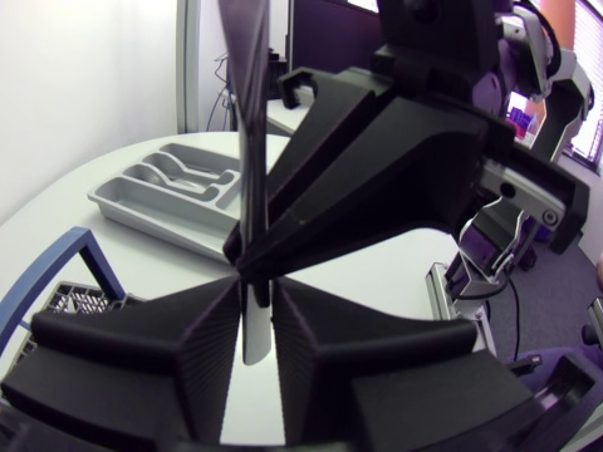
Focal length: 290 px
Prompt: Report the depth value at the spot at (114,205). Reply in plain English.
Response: The spot at (114,205) sits about 41.3 centimeters away.

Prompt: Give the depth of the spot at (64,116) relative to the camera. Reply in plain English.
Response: 52.0 centimeters, roughly.

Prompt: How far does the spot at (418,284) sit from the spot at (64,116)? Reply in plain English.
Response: Straight line: 91.7 centimeters.

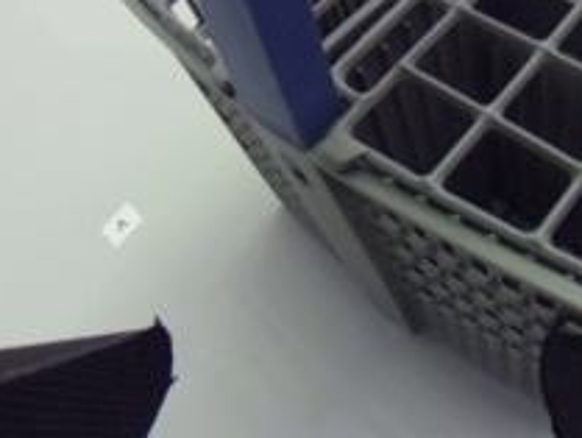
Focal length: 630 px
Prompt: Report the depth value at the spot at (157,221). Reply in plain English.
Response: The spot at (157,221) sits about 27.2 centimeters away.

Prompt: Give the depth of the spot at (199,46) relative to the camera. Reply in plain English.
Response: 15.1 centimeters, roughly.

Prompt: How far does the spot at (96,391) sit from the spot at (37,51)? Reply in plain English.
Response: Straight line: 34.2 centimeters.

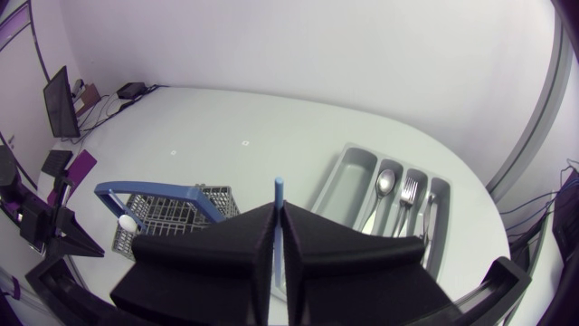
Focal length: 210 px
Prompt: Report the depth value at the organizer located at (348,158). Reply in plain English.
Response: The organizer located at (348,158) sits about 46.8 centimeters away.

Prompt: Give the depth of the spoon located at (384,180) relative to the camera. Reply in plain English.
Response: 41.7 centimeters, roughly.

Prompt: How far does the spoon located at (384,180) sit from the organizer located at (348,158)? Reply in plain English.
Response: Straight line: 10.1 centimeters.

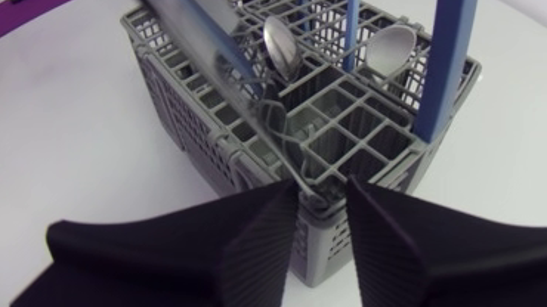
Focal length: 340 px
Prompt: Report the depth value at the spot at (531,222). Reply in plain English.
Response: The spot at (531,222) sits about 22.5 centimeters away.

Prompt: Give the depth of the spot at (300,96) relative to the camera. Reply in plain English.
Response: 16.8 centimeters, roughly.

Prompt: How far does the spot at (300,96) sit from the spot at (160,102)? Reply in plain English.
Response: Straight line: 13.2 centimeters.

